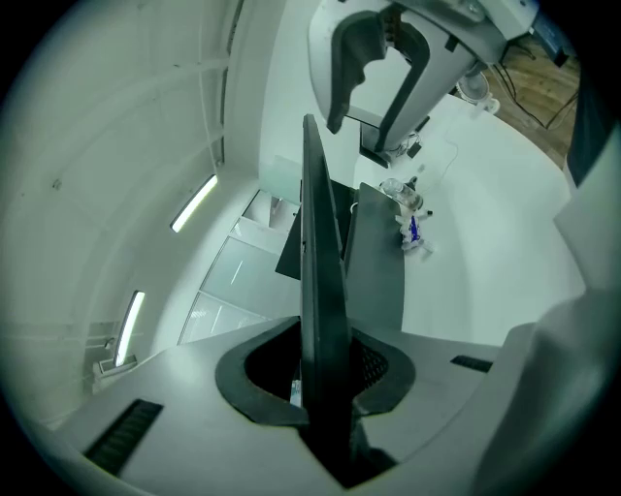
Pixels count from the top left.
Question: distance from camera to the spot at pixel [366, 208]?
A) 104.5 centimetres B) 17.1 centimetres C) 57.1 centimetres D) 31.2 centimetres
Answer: C

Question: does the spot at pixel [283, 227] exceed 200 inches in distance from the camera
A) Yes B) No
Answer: B

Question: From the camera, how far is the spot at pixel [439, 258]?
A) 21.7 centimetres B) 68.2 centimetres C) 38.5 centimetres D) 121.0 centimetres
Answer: C

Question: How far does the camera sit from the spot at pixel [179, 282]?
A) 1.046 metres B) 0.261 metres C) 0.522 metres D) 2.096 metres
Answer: D

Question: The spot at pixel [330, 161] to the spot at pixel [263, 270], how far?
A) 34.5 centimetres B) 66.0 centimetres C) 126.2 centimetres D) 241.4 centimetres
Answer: D

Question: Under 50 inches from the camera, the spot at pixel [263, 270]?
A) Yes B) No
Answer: B

